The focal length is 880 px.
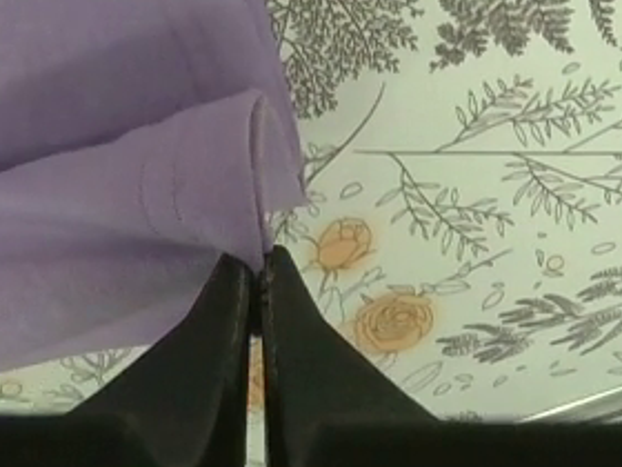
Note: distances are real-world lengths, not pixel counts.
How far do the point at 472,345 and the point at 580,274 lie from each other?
4.4 cm

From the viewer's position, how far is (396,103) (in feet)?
0.798

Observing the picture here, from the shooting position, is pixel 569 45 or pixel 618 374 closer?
pixel 569 45

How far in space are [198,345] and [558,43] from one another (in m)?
0.176

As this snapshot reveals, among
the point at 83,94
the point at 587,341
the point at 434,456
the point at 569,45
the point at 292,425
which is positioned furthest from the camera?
the point at 587,341

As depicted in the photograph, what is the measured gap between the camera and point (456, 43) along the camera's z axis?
9.24 inches

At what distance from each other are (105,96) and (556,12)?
0.123 meters

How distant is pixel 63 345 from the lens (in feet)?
0.774

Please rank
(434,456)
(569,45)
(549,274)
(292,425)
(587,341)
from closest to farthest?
1. (434,456)
2. (292,425)
3. (569,45)
4. (549,274)
5. (587,341)

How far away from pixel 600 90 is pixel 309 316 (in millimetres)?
173

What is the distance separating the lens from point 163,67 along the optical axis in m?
0.221

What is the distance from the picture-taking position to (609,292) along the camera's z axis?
30.4 cm

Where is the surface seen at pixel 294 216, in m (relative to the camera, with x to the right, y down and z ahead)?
(-0.005, -0.005, 0.260)

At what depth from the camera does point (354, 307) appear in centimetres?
28.7

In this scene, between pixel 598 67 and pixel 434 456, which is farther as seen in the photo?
pixel 598 67

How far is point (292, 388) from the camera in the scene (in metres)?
0.088

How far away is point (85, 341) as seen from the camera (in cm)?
23.6

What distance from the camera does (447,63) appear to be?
0.781 ft

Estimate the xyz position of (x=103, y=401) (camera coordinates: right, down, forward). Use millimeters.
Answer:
(-20, 16, 84)

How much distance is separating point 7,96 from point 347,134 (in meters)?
0.093

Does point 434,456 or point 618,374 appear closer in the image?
point 434,456

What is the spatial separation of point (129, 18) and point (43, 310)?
7.8 centimetres

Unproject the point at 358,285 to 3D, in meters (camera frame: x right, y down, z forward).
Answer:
(0.015, 0.016, 0.281)
